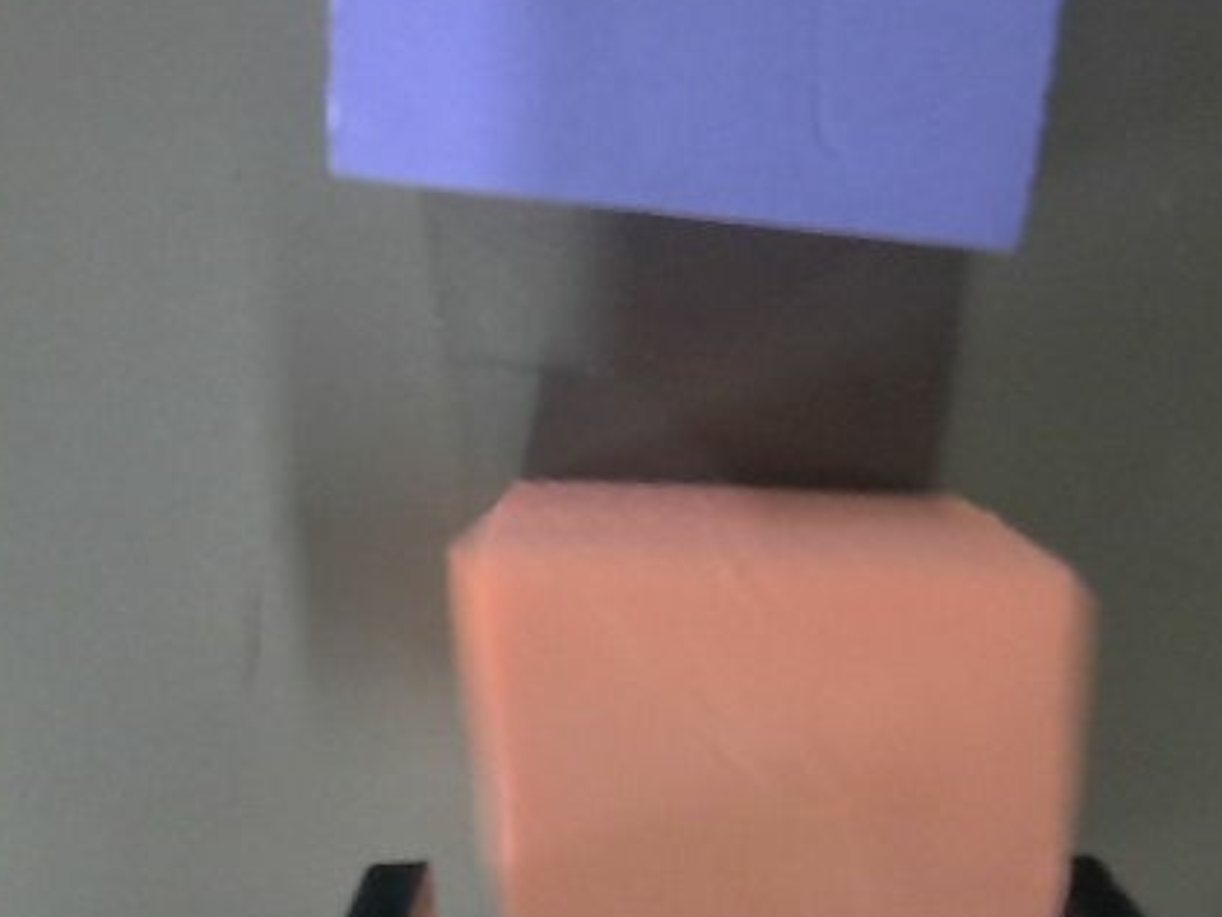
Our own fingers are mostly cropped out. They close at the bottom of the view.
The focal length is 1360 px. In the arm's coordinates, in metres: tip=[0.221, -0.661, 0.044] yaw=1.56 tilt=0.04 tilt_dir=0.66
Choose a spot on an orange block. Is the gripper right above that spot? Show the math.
Orange block: pixel (760, 866)
Spot straight below the gripper: (735, 914)
Error right in the image ≈ 0.001 m
Error up in the image ≈ 0.016 m
Image right, in the arm's axes = (cos(yaw), sin(yaw)) = (cos(1.56), sin(1.56)) = (0.011, 1.000)
Image up, in the arm's axes = (-sin(yaw), cos(yaw)) = (-1.000, 0.011)
Move = error right · image right + error up · image up = 0.001 · (0.011, 1.000) + 0.016 · (-1.000, 0.011) = (-0.016, 0.001) m
Goal = tip + move = (0.221, -0.661) + (-0.016, 0.001) = (0.205, -0.660) m
Length of the move = √((-0.016)² + 0.001²) = 0.016 m
Lined up (within 0.02 m)? 0.016 < 0.02, so yes
